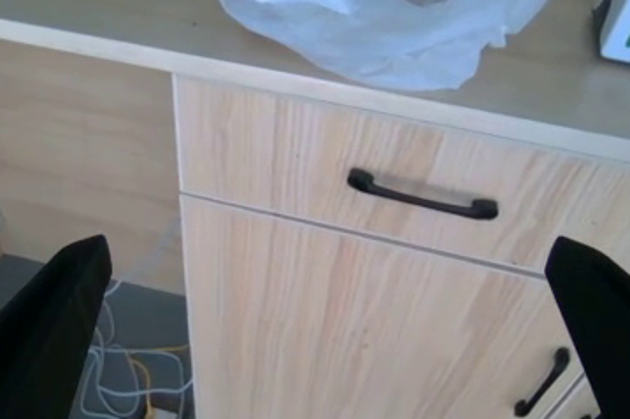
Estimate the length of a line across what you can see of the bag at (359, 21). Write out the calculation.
Actual size ≈ 22.6 cm
Edges: (239, 21), (527, 21)
Apparent size = 527 - 239 = 288 px
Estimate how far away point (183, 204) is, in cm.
58.2
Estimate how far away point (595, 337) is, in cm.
11.2
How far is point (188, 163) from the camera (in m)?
0.545
